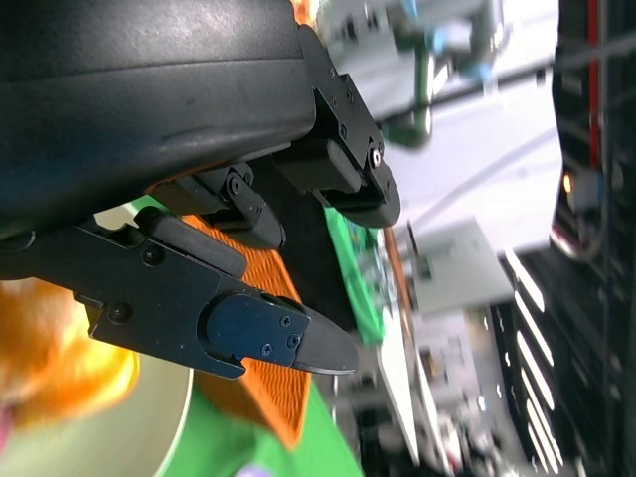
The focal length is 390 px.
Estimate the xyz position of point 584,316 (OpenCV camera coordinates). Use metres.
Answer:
(3.085, 0.920, 4.572)

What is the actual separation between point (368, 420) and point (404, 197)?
115.6 cm

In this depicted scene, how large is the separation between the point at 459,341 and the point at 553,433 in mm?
1796

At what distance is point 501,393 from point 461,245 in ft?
14.724

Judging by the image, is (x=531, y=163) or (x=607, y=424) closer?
(x=531, y=163)

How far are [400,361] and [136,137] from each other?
1731 millimetres

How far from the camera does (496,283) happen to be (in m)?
1.452

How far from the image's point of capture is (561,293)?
4.873 m

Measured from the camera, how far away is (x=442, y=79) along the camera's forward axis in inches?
63.20

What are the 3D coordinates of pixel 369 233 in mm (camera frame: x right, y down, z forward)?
(141, -19, 1248)

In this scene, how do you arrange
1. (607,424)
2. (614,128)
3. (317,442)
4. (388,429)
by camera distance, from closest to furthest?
(317,442)
(388,429)
(614,128)
(607,424)

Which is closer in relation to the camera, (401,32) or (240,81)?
(240,81)

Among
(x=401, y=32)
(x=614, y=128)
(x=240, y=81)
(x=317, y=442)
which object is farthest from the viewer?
(x=614, y=128)

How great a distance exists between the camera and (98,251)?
77mm

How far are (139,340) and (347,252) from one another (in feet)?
3.153

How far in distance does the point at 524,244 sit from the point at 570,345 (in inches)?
143.05

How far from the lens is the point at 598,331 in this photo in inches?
174.03

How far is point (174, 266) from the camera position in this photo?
88 mm

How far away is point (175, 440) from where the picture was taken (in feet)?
0.880

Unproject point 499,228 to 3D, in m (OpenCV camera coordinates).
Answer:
(0.980, -0.061, 2.181)

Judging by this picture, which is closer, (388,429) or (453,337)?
(388,429)

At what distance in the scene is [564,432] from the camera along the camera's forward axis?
5049 millimetres

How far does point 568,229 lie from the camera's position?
444.8 centimetres
